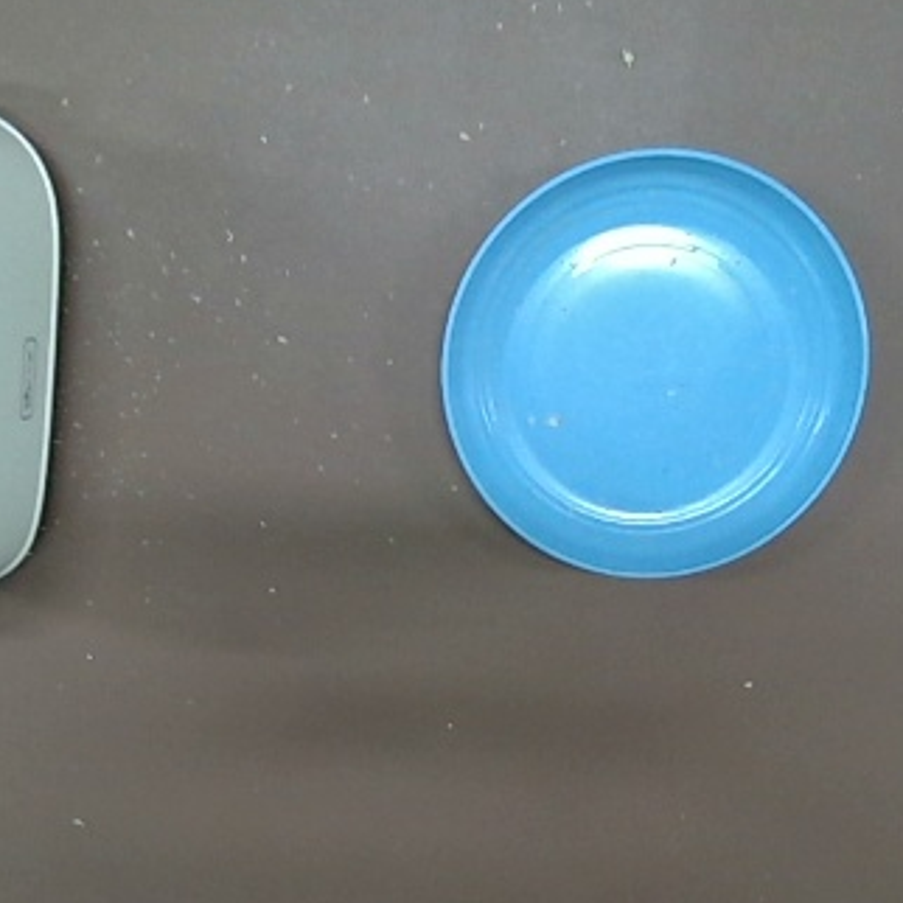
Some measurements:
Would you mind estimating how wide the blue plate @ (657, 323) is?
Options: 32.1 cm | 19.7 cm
19.7 cm
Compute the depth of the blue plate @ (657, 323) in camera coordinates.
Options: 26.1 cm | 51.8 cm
51.8 cm
